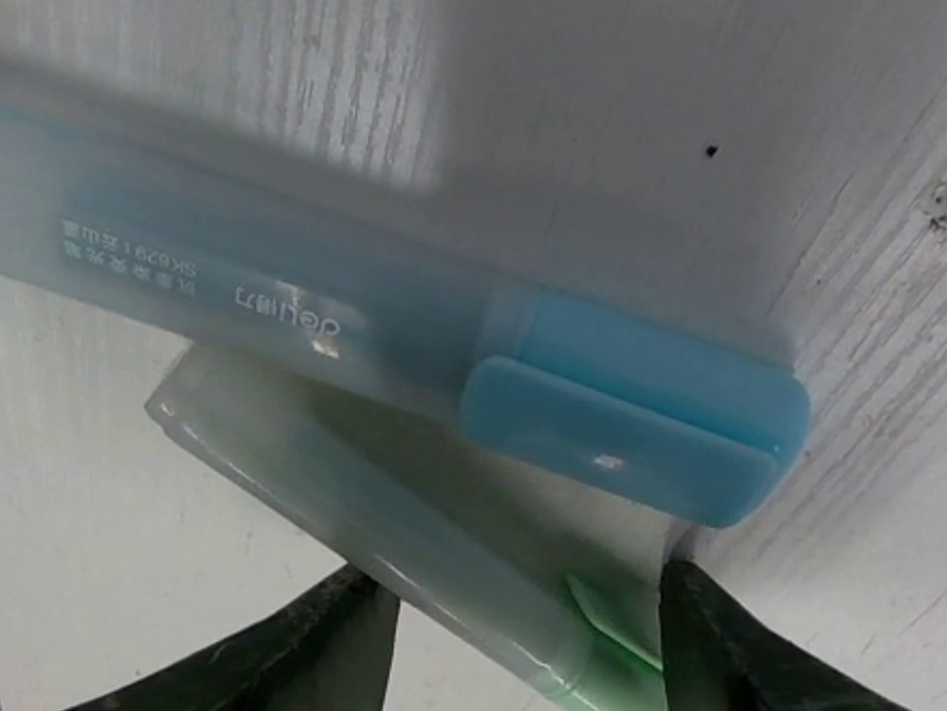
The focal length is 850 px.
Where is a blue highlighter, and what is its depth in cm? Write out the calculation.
Pixel: (659, 416)
Edges: (325, 379), (377, 229)
Span in pixels = √((377 - 325)² + (379 - 229)²) = 159 px
True span ≈ 2.0 cm
Depth = focal length · true span / span in pixels = 850 · 2.0 / 159 = 10.7 cm
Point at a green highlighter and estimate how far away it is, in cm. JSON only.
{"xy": [246, 416], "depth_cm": 11.7}
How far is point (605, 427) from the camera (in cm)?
10.0
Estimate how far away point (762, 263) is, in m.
0.111
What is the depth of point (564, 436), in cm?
10.1
